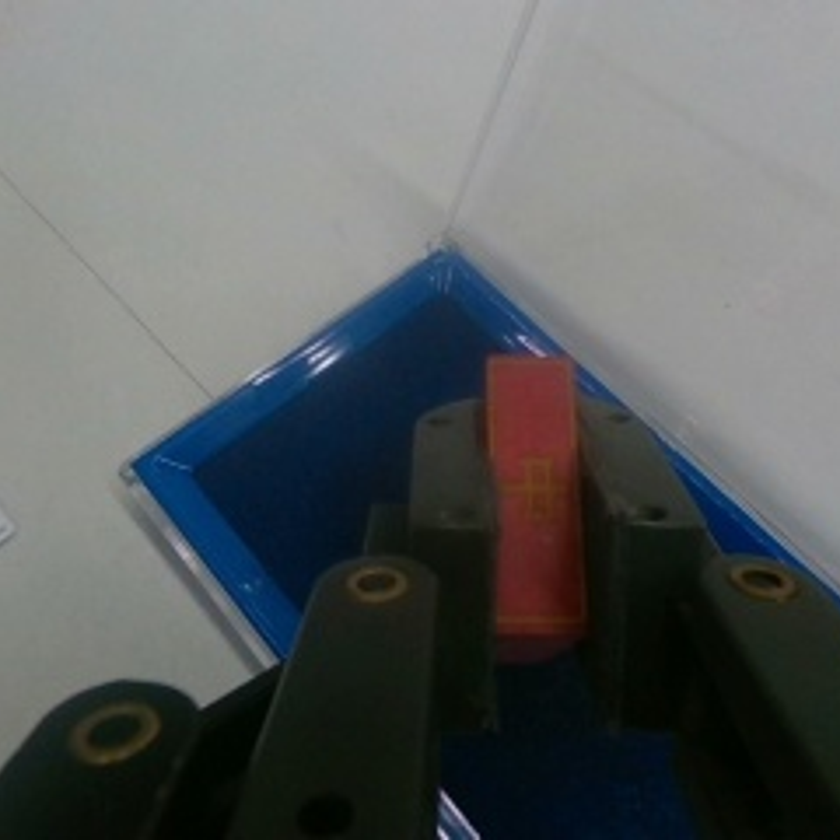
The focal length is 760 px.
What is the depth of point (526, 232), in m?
0.20
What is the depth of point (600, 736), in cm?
12.7
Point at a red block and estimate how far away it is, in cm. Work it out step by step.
Pixel: (530, 383)
Edges: (528, 360), (544, 657)
Span in pixels = √((544 − 528)² + (657 − 360)²) = 297 px
Physical span ≈ 3.7 cm
Depth = focal length × physical span ÷ span in pixels = 760 × 3.7 ÷ 297 = 9.5 cm
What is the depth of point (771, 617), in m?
0.07
